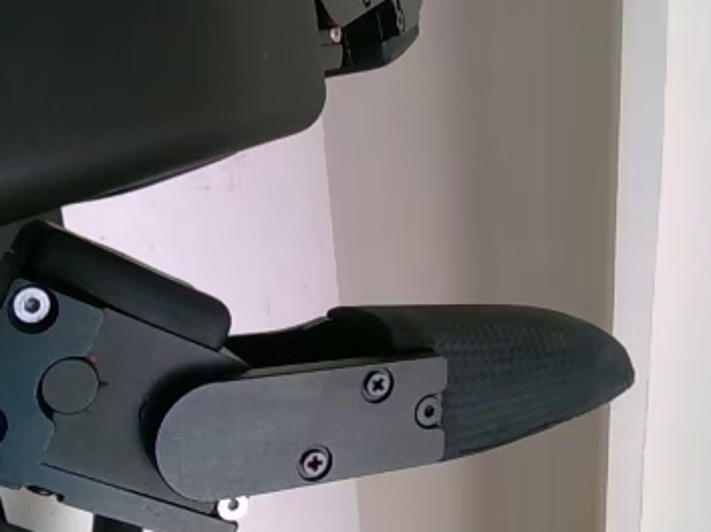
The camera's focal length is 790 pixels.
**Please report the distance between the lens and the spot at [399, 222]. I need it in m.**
0.518 m.

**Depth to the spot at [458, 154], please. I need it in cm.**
49.6 cm.

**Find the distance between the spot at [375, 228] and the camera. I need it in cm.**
52.3 cm.

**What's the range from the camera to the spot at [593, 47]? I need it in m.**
0.459 m.

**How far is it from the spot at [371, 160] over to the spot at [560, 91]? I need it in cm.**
11.8 cm.

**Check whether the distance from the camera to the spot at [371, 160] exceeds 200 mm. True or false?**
True.

